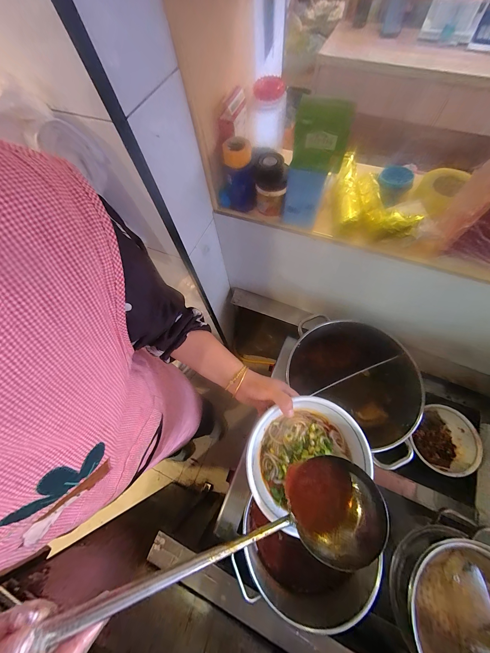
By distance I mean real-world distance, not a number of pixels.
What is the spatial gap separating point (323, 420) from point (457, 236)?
43.3cm

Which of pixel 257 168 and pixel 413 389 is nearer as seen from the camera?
pixel 257 168

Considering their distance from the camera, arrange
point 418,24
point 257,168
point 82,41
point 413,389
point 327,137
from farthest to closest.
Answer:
1. point 418,24
2. point 413,389
3. point 257,168
4. point 327,137
5. point 82,41

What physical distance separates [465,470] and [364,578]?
1.273 feet

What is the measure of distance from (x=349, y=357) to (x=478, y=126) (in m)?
1.041

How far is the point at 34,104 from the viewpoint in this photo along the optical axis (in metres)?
0.302

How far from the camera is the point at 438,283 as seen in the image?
1.755 ft

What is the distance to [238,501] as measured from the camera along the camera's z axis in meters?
0.783

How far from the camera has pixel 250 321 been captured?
45.78 inches

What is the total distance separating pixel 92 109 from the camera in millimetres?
306

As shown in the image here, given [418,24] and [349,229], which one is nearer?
[349,229]

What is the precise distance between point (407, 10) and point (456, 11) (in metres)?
0.215

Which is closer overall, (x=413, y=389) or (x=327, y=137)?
(x=327, y=137)

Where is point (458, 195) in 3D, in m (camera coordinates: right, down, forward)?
(0.429, -0.264, 0.465)

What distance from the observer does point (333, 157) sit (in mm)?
429

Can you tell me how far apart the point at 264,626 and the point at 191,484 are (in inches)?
27.73

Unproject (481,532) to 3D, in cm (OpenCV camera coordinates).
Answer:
(51.1, 44.6, 50.0)

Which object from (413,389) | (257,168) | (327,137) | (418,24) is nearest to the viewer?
(327,137)

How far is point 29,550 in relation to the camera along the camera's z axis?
0.244 m

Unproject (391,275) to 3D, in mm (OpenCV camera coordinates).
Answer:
(367, -128, 578)

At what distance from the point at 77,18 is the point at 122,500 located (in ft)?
4.680

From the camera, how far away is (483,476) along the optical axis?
66.0 cm

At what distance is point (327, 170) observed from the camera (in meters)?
0.451
